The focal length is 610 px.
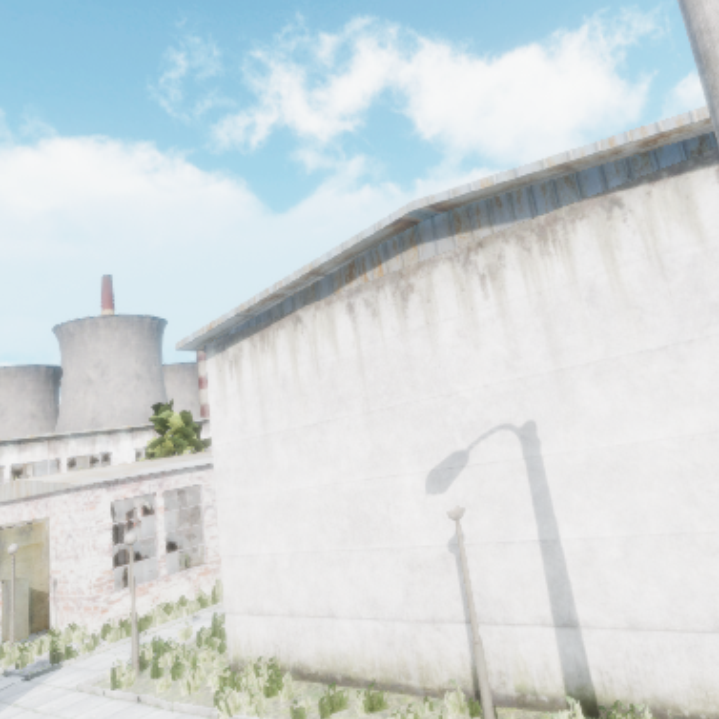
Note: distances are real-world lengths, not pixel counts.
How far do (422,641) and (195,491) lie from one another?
2039 cm

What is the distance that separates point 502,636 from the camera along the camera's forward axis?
433 inches

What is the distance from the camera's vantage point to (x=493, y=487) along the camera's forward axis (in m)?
11.1

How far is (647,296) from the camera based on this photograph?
8.95 m

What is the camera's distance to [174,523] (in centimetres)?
5380

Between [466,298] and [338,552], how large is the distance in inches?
244

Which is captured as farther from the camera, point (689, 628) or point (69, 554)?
point (69, 554)

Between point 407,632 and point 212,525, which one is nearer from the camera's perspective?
point 407,632

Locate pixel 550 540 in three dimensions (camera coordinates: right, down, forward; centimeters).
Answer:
(324, 297, 1030)

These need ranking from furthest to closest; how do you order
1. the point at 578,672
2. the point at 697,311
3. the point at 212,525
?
the point at 212,525 → the point at 578,672 → the point at 697,311

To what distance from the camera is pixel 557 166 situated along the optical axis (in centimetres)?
943

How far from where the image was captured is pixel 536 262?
33.8 feet

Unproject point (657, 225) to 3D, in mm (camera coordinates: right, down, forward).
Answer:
(4670, -2075, 8788)

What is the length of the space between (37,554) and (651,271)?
25.8 metres

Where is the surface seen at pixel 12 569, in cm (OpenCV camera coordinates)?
(-1133, 677, 2380)

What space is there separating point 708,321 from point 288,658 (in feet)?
38.3

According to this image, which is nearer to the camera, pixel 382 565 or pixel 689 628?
pixel 689 628

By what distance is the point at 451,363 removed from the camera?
11686 millimetres

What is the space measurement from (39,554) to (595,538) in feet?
77.4

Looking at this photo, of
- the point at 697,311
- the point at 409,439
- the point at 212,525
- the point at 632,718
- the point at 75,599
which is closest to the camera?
the point at 697,311

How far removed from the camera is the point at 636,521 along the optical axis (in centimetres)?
925

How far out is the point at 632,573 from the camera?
30.6 feet

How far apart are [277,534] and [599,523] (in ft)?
26.4
